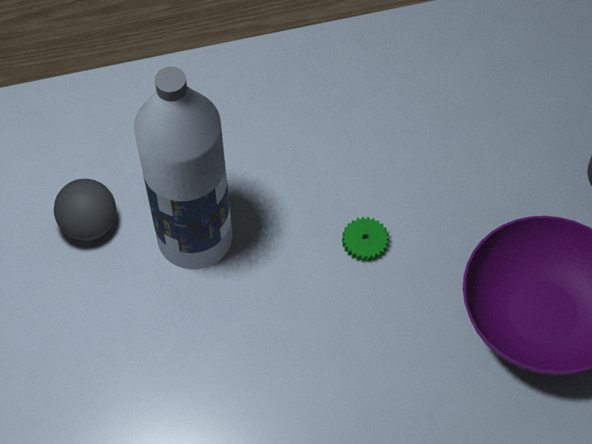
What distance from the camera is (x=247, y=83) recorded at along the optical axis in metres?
1.592

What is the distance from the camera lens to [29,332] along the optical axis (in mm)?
1425

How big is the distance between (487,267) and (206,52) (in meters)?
0.463

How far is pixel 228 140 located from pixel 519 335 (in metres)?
0.424

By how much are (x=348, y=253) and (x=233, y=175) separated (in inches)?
6.91

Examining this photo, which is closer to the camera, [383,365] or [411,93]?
[383,365]

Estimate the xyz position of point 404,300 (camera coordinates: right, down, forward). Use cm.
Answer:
(12.3, 8.9, 144.2)

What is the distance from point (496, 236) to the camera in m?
1.429

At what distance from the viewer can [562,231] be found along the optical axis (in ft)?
4.725

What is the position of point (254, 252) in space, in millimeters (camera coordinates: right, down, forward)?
(-48, 36, 1473)

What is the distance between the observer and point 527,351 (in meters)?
1.403

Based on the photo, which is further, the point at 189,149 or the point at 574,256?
the point at 574,256

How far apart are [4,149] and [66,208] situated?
167 mm

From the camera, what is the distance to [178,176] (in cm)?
128.5

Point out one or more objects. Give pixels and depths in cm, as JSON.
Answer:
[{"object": "bowl", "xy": [534, 294], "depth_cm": 144.0}, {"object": "gear", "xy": [368, 246], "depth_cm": 146.4}]

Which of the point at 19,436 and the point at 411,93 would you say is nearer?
the point at 19,436

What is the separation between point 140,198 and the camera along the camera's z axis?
1510mm

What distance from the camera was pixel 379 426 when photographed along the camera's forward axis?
136.8 centimetres
